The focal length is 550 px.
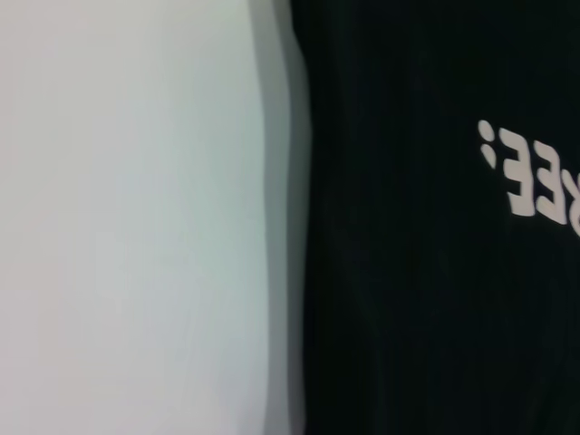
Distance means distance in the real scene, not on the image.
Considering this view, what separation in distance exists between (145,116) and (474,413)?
198 mm

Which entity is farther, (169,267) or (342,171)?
(342,171)

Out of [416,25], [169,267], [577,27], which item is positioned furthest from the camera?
[577,27]

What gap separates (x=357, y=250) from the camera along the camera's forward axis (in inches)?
9.46

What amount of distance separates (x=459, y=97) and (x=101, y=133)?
0.703 feet

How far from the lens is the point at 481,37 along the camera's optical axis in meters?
0.362

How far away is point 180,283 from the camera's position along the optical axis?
0.195 meters

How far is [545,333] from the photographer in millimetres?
314

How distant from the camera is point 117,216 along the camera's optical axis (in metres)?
0.187

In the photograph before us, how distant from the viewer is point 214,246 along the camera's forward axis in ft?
0.678

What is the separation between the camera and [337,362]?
224 mm

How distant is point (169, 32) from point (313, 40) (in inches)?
2.95

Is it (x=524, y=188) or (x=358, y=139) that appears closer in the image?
(x=358, y=139)

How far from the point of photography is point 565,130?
0.399 meters

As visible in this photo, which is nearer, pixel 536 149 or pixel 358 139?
pixel 358 139

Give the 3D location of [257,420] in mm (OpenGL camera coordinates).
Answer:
(-9, -72, -199)

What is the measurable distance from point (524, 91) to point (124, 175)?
0.966 ft

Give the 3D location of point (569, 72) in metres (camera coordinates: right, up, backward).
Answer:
(0.221, 0.115, -0.432)

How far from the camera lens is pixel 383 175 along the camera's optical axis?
0.857ft

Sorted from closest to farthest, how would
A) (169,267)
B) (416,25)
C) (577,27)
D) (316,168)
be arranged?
(169,267) → (316,168) → (416,25) → (577,27)

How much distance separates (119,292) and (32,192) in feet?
0.135

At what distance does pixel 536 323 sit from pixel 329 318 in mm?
149

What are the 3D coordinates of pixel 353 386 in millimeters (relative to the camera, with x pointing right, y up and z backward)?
(28, -67, -224)
